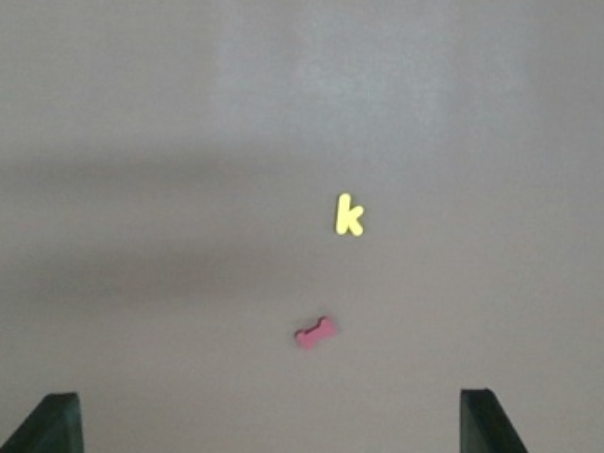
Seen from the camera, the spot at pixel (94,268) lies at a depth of 21.1 inches.
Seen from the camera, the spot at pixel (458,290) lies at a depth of 22.0 inches.
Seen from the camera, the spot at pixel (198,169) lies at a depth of 20.7 inches.
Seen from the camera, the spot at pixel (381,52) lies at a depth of 20.4 inches.
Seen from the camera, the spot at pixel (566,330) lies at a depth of 22.5 inches.
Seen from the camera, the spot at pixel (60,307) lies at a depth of 21.2 inches.
